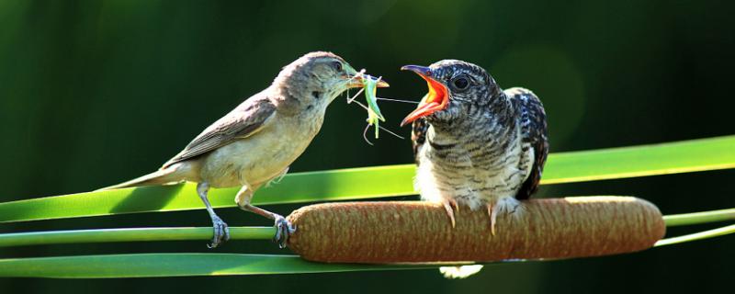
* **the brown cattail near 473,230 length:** 19.0 cm
